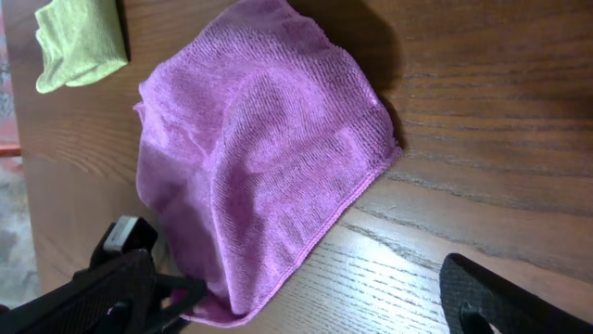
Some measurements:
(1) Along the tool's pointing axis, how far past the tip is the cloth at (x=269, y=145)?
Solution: Estimated 111 mm.
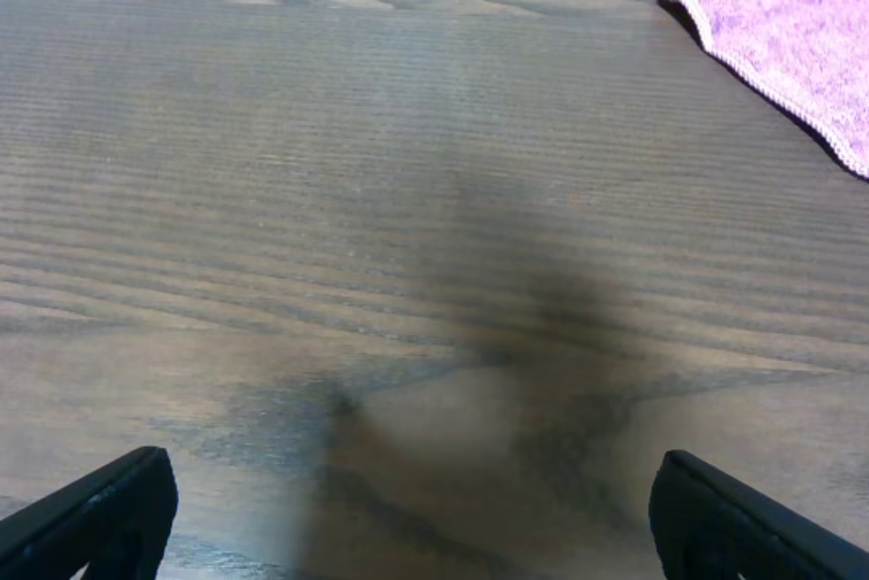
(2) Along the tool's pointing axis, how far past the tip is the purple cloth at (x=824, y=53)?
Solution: Estimated 199 mm.
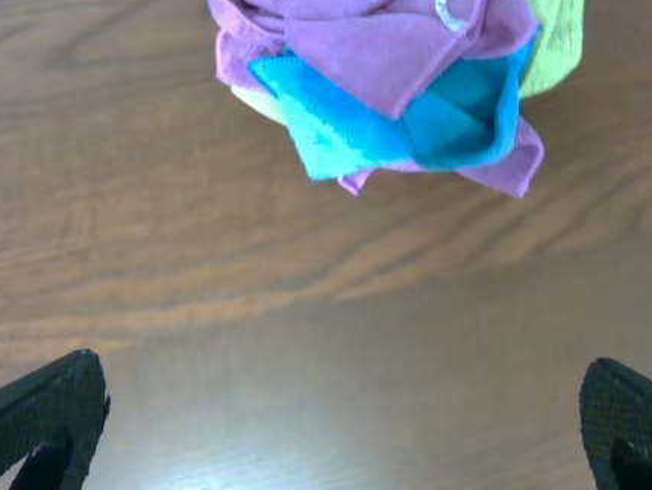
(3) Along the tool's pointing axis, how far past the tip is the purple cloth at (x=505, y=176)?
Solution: Estimated 228 mm.
